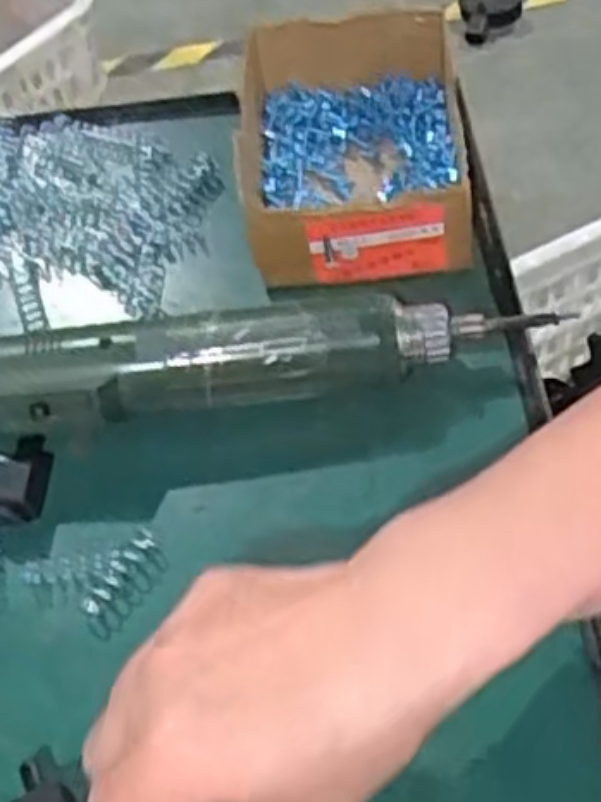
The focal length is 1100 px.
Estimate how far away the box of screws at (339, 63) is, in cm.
54.1
